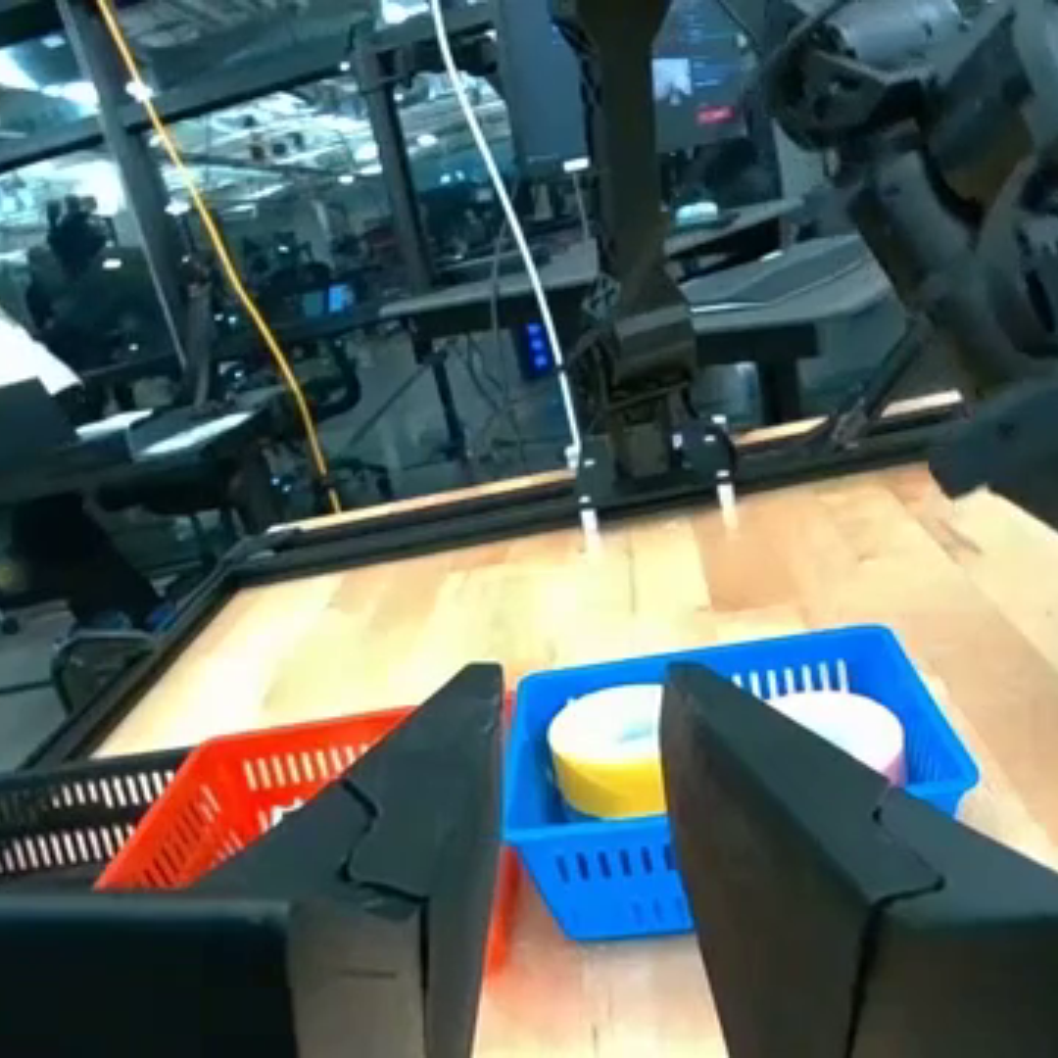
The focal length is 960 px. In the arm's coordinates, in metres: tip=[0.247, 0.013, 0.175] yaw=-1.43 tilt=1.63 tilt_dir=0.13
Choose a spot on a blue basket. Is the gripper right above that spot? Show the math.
Blue basket: at (603, 868)
Where the gripper would land: below the image
Gap right in the image ≈ -0.004 m
Gap up in the image ≈ 0.170 m
Image right, in the arm's axes = (cos(yaw), sin(yaw)) = (cos(-1.43), sin(-1.43)) = (0.140, -0.990)
Image up, in the arm's axes = (-sin(yaw), cos(yaw)) = (0.990, 0.140)
Move = gap right * image right + gap up * image up = -0.004 * (0.140, -0.990) + 0.170 * (0.990, 0.140) = (0.168, 0.028) m
Target = tip + move = (0.247, 0.013) + (0.168, 0.028) = (0.415, 0.041) m
Distance to move = sqrt(0.168^2 + 0.028^2) = 0.170 m
Lined up (within 0.02 m)? 0.170 >= 0.02, so no
